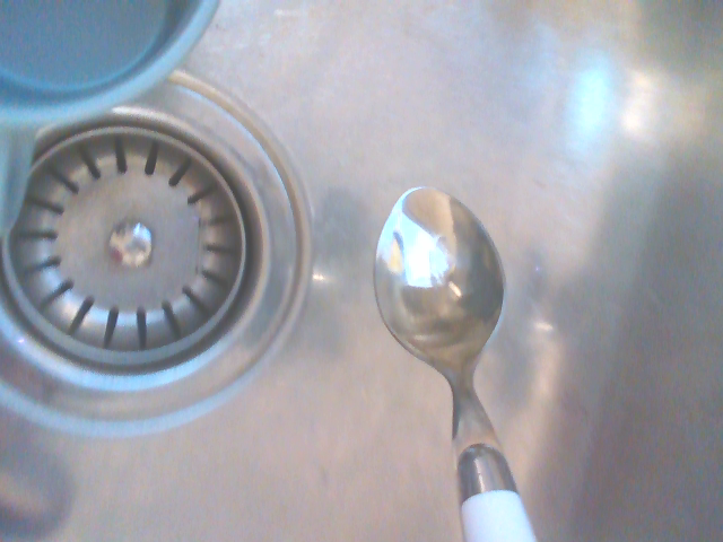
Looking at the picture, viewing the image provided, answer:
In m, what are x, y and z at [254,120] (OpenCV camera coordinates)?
(-0.037, -0.050, 0.234)

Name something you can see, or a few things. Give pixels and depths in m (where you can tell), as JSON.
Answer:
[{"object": "round drain", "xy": [134, 251], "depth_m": 0.245}, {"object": "spoon", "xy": [441, 283]}]

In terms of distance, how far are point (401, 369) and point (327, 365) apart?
28mm

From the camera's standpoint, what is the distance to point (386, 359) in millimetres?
253

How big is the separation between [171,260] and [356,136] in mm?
80

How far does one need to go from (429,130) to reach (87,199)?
4.84 inches

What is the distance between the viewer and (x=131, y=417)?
235mm

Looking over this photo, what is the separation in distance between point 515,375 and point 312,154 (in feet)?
0.373

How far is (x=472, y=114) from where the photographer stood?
25.0 cm

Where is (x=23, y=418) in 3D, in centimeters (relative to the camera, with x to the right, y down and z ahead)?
(-11.1, 5.0, 22.7)

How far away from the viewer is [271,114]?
23.5 cm

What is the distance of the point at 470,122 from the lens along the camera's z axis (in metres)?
0.250

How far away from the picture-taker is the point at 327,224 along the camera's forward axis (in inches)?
9.57

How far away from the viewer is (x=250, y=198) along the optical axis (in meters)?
0.241

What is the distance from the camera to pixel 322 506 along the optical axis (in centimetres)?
25.4
